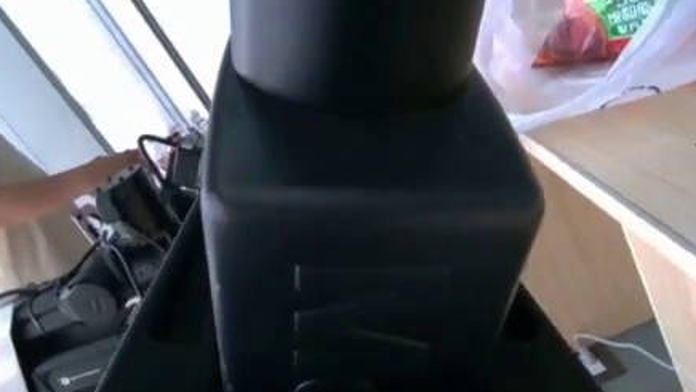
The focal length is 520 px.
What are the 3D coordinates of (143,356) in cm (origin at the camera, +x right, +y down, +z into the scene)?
(-3.1, 2.4, 7.4)

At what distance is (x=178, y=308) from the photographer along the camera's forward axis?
3.27 inches

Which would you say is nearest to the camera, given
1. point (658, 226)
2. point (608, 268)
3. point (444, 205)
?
point (444, 205)

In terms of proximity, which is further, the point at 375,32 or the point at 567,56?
the point at 567,56

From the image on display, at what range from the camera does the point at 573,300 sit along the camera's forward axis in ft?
4.621

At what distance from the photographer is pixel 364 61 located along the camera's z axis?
0.064 metres

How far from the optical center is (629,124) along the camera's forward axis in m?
0.363

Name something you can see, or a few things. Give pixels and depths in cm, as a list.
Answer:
- bottle [359,237]: 5.9 cm

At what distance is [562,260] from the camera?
1.351 m

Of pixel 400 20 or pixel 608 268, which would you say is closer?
pixel 400 20

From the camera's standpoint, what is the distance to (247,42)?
68mm

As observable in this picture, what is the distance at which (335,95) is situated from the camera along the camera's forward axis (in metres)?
0.066

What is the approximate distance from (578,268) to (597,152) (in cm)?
110.6

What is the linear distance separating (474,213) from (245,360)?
3.6 centimetres

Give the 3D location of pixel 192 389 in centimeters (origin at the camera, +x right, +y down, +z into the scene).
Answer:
(-2.2, 2.7, 7.1)

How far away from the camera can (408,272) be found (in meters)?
0.063
